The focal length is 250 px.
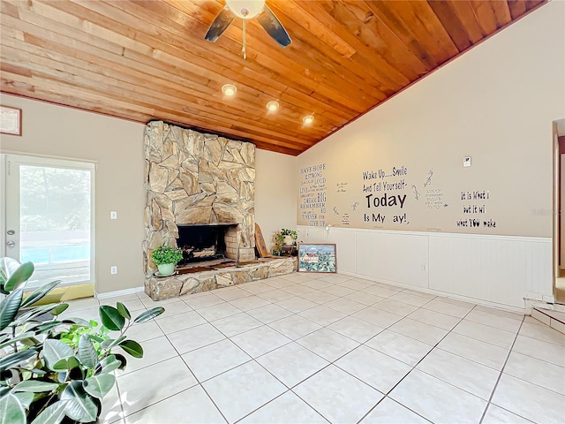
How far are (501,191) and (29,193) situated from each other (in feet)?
19.8

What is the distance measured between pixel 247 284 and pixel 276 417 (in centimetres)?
281

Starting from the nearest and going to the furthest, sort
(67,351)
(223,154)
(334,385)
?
(67,351) → (334,385) → (223,154)

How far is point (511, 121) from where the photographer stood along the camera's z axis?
121 inches

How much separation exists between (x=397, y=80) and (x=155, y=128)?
12.5 feet

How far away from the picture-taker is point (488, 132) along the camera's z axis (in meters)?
3.25

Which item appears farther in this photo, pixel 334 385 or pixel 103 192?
pixel 103 192

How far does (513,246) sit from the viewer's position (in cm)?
304

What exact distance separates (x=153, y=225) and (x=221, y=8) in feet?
9.74

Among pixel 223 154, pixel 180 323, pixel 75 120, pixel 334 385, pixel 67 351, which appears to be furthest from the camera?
pixel 223 154

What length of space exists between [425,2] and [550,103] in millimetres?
1875

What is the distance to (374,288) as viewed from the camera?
4.00 m

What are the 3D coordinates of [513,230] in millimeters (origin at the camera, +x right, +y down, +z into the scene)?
(2871, 225, 3070)

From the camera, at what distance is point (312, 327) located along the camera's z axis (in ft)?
8.67

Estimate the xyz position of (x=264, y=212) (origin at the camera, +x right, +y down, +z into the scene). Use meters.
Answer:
(-0.40, 0.01, 5.45)

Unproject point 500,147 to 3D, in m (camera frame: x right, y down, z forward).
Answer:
(2.79, -0.83, 3.16)

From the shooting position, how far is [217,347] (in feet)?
7.41

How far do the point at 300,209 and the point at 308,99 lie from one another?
2652 millimetres

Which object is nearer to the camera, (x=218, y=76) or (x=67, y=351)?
(x=67, y=351)

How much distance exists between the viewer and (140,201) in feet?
12.8

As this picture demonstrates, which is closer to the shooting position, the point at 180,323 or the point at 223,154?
the point at 180,323

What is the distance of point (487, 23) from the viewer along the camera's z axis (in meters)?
3.05

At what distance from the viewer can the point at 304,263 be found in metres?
5.11
